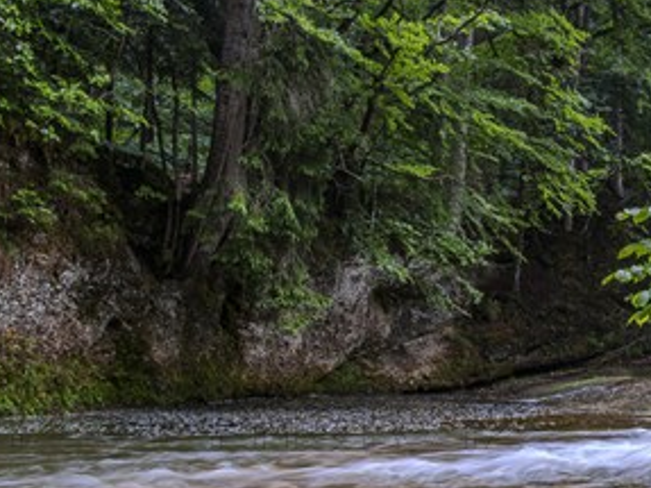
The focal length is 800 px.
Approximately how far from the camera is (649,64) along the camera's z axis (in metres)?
15.4

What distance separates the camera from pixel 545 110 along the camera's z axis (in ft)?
46.5

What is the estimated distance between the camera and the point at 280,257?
463 inches

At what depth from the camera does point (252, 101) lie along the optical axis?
11417 millimetres

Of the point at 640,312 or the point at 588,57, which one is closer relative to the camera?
the point at 640,312

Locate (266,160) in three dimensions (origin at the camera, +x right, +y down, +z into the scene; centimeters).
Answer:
(-79, -115, 1156)

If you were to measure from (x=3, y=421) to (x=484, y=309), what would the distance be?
10877mm

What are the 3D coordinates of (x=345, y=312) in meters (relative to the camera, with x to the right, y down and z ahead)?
(0.38, 1.21, 14.26)

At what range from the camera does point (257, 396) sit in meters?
12.7

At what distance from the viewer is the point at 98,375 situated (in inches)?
440

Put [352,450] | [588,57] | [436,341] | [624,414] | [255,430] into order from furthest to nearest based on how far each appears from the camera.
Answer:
1. [588,57]
2. [436,341]
3. [624,414]
4. [255,430]
5. [352,450]

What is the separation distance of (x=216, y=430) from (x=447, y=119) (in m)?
6.44

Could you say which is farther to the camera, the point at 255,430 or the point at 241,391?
the point at 241,391

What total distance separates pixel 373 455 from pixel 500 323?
1136 centimetres

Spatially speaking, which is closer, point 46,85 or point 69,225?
point 46,85

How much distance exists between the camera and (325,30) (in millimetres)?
10424

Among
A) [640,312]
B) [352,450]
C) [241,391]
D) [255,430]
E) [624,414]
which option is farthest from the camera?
[241,391]

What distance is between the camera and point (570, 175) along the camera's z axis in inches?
542

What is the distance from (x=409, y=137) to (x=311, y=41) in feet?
9.16

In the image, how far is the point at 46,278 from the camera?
11009mm

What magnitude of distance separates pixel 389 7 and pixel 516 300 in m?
8.43

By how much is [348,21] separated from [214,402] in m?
6.02

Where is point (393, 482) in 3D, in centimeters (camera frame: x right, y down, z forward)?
(46, 162, 535)
